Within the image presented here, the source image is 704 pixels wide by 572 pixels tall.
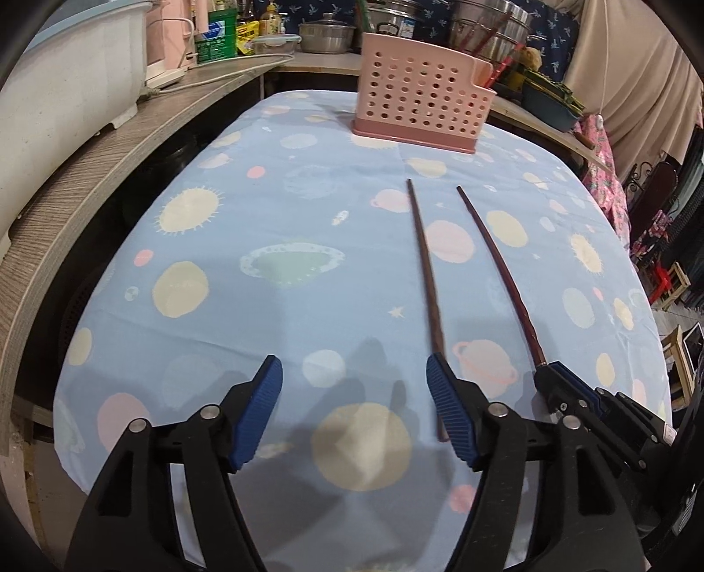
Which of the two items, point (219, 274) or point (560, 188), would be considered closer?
point (219, 274)

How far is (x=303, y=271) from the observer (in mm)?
187

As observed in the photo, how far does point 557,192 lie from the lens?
32.2 cm

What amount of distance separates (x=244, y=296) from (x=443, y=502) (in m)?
0.179

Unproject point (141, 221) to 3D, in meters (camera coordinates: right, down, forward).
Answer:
(-0.210, -0.063, 0.202)

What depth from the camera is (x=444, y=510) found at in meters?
0.106

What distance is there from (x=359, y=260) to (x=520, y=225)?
193 millimetres

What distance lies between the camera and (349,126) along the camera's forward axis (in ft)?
1.103

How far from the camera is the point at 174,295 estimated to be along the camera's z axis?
0.539 feet

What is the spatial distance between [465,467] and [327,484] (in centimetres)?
8.0

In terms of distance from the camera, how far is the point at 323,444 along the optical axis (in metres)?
0.126

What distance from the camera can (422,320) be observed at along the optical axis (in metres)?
0.176

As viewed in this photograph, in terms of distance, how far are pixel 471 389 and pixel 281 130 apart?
361 mm

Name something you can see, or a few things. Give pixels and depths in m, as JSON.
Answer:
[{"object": "brown chopstick", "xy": [429, 284], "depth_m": 0.192}]

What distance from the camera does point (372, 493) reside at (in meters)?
0.112

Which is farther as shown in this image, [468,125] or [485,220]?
[468,125]

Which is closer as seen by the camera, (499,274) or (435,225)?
(499,274)

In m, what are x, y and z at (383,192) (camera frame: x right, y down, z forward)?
(0.029, -0.088, 0.247)
